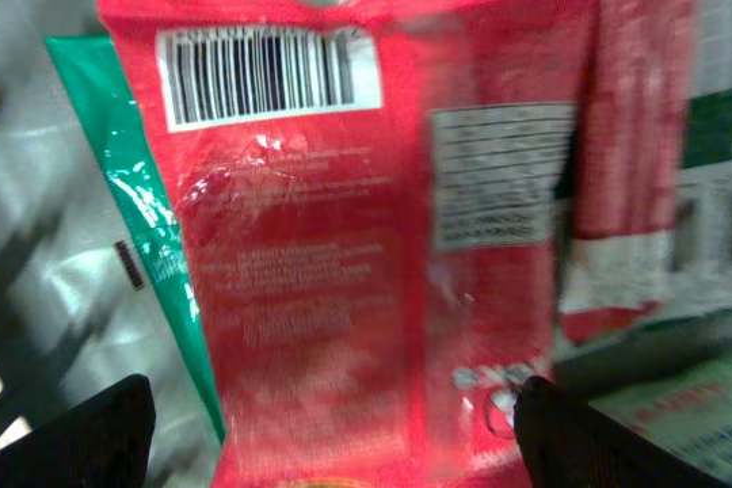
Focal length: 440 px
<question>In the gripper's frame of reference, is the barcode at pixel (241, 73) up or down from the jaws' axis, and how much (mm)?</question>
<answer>up 64 mm</answer>
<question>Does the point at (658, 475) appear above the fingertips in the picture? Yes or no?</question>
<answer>no</answer>
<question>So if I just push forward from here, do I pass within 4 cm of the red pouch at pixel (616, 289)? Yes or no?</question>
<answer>no</answer>
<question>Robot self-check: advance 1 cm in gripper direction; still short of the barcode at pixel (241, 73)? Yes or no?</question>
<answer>yes</answer>
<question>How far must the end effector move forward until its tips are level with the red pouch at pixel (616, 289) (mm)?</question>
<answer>42 mm</answer>
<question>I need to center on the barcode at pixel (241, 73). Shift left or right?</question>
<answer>left</answer>
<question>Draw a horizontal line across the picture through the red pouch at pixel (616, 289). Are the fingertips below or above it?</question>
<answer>below</answer>
